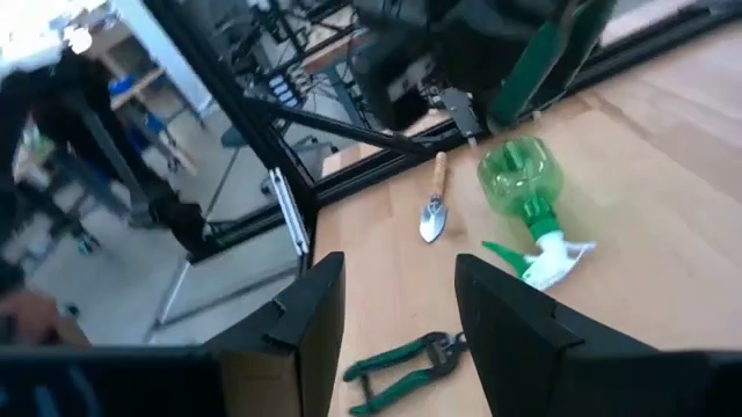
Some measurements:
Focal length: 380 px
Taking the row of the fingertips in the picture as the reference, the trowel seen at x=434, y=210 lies above it.
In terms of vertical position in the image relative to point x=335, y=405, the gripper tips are further up.
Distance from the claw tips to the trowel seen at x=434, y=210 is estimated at 43 cm.
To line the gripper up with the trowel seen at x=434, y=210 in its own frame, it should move 8 cm to the right and 14 cm down.
